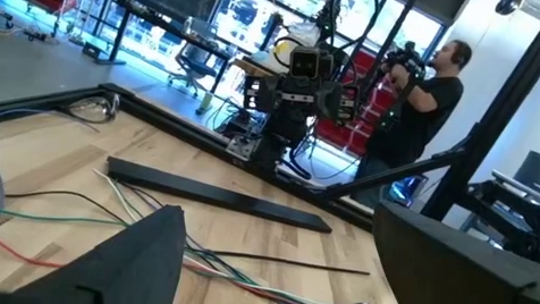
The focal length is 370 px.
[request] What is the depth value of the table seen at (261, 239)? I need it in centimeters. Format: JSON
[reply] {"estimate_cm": 51}
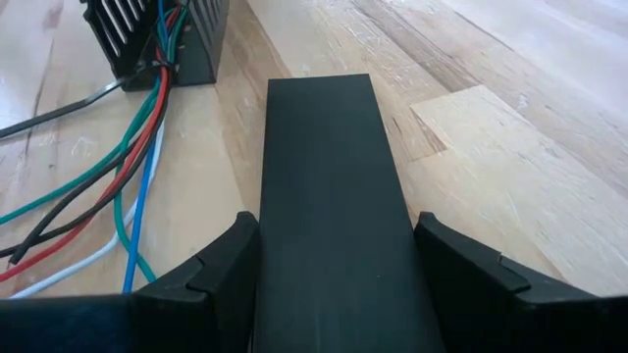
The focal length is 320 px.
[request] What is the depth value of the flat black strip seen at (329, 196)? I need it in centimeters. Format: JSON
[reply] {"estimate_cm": 10}
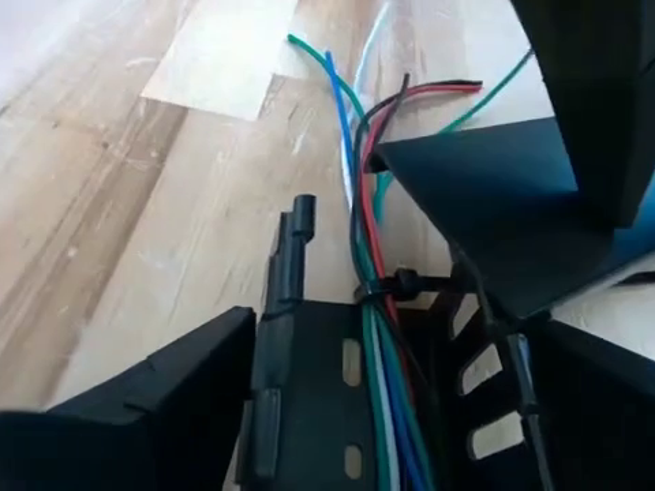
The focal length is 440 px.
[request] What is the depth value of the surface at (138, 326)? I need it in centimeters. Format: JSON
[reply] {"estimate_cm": 12}
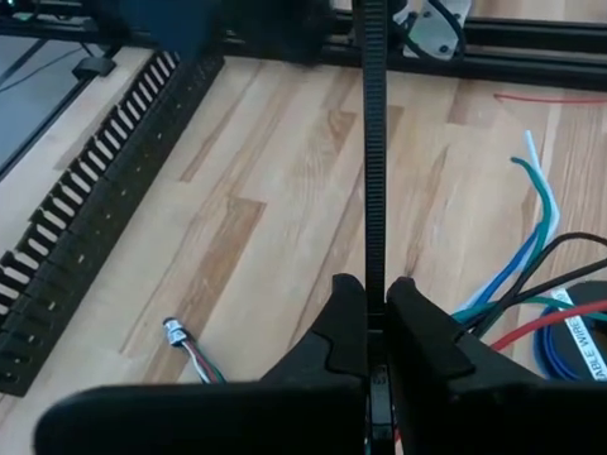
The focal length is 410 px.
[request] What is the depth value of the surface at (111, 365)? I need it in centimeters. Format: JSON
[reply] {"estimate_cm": 32}
